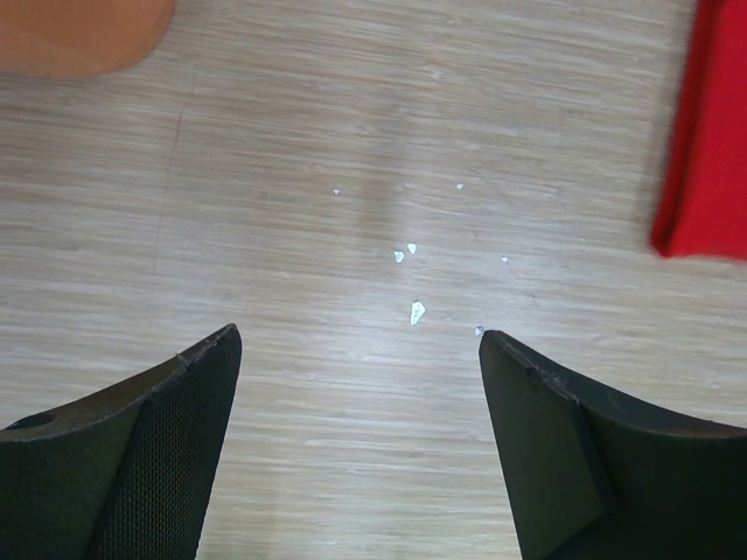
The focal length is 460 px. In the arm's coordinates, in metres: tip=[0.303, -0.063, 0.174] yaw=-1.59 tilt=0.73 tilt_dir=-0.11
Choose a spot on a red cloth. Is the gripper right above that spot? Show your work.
Red cloth: pixel (702, 218)
Where the gripper would land: (346, 273)
Error right in the picture ~ 0.250 m
Error up in the picture ~ 0.039 m
Picture right, in the arm's axes = (cos(yaw), sin(yaw)) = (cos(-1.59), sin(-1.59)) = (-0.019, -1.000)
Picture up, in the arm's axes = (-sin(yaw), cos(yaw)) = (1.000, -0.019)
Move = error right * picture right + error up * picture up = 0.250 * (-0.019, -1.000) + 0.039 * (1.000, -0.019) = (0.034, -0.251) m
New position = tip + move = (0.303, -0.063) + (0.034, -0.251) = (0.337, -0.314) m
Length of the move = sqrt(0.034**2 + (-0.251)**2) = 0.253 m
Lined up (within 0.02 m)? 0.253 >= 0.02, so no
